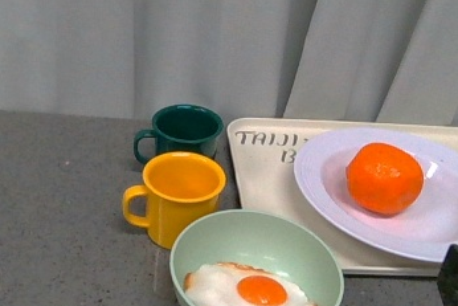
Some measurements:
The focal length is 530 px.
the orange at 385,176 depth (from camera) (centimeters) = 52.6
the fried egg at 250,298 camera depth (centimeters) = 42.3
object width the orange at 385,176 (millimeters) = 72
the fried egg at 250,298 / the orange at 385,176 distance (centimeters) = 20.6
